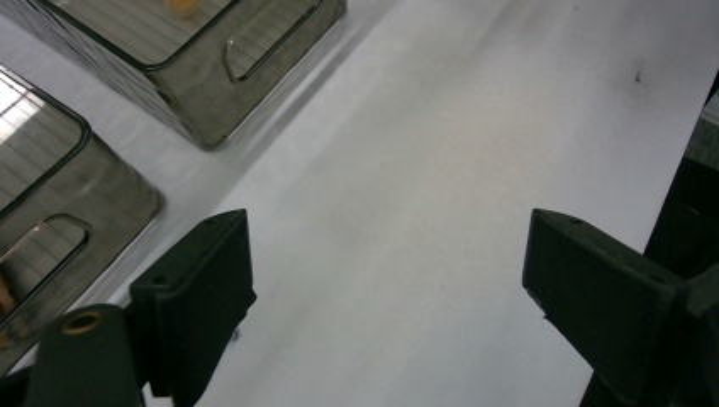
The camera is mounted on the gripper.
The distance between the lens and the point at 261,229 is 21.0 centimeters.
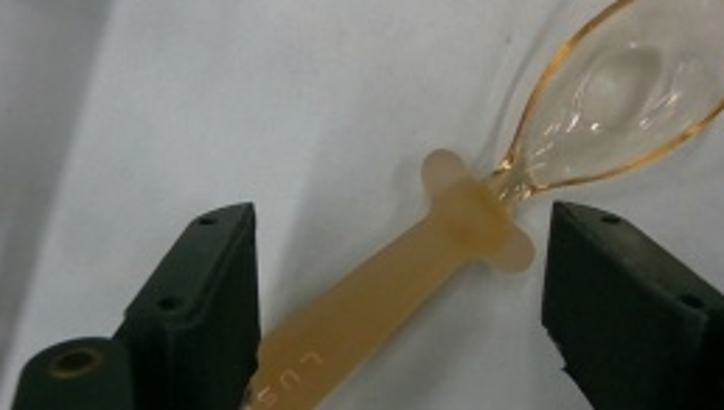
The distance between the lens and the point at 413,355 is 12.4 centimeters.
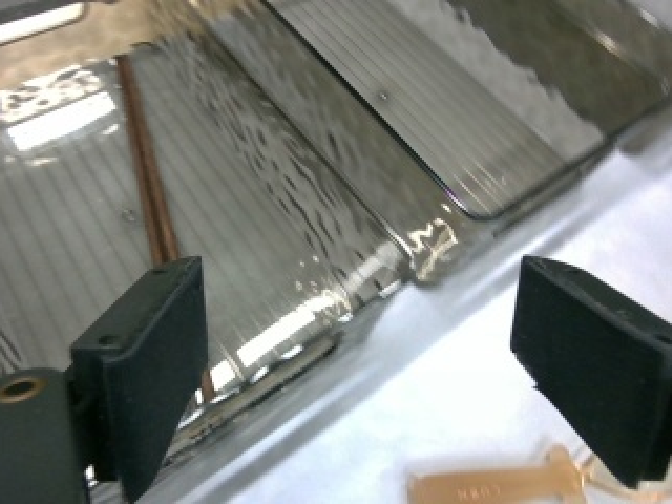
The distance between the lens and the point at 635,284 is 27.2 centimeters.
